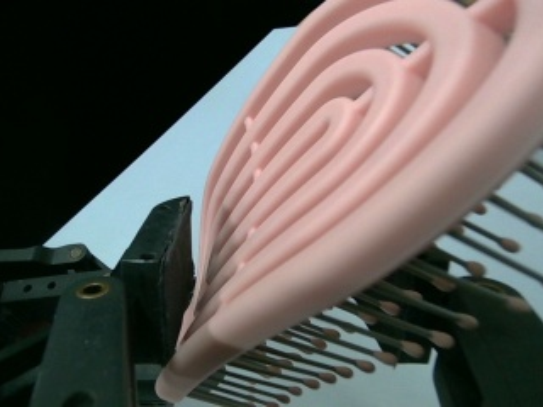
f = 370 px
1. Find any bristles. Give the pixel, then the depth in mm.
(419, 323), 70 mm
2. how far away is the spot at (228, 351) from the camera in this shot
(Unit: mm)
75
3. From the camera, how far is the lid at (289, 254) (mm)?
lid not visible
